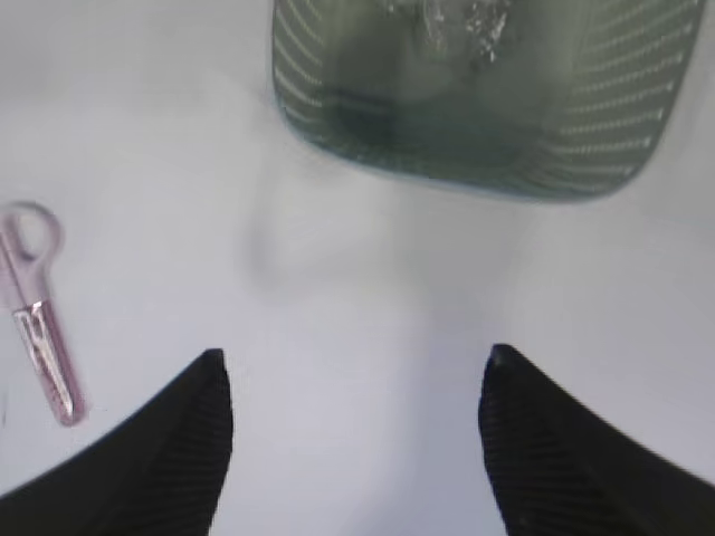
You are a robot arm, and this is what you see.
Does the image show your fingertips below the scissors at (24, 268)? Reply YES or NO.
YES
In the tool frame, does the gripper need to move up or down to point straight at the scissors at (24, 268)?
down
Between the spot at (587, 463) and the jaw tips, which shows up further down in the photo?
the spot at (587, 463)
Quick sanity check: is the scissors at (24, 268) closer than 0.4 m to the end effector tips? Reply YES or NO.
YES
